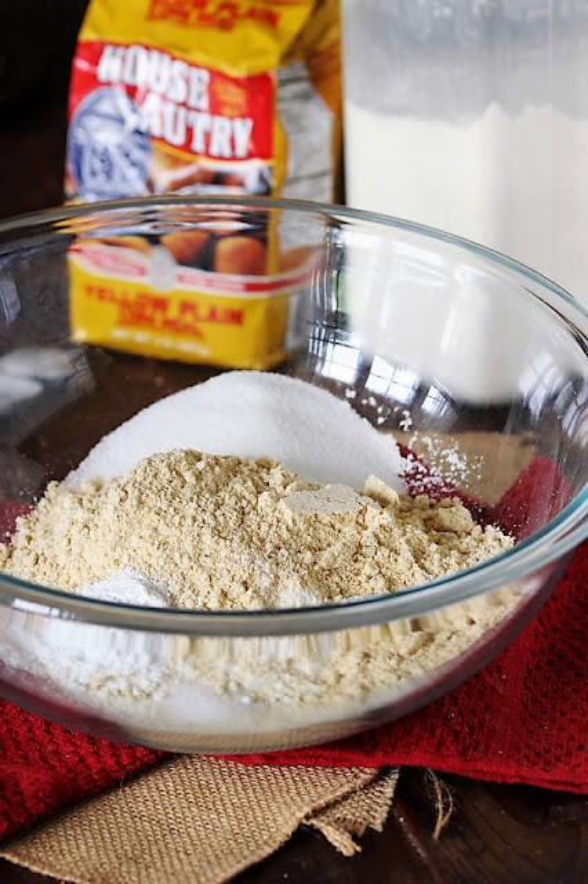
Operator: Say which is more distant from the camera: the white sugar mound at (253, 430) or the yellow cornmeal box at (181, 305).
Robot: yellow cornmeal box
